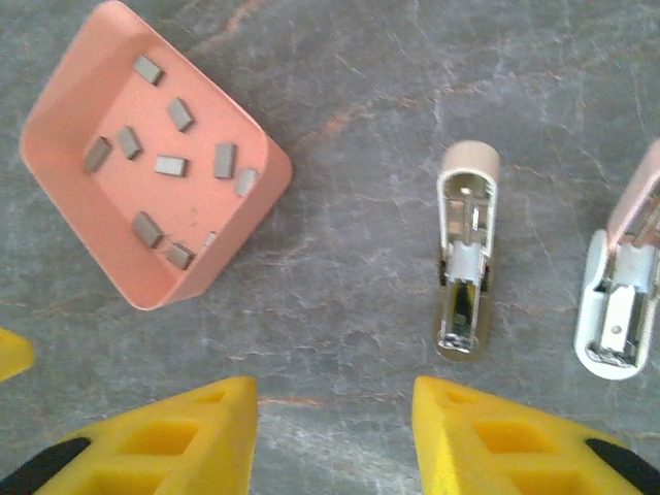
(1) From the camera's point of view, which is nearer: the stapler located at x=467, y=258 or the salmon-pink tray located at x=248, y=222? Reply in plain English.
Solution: The nearer one is the stapler.
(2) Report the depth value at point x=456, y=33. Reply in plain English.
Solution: That's 224 millimeters.
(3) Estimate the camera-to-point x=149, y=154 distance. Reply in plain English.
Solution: 296 millimeters, roughly.
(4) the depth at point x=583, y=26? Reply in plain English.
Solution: Approximately 201 millimeters.
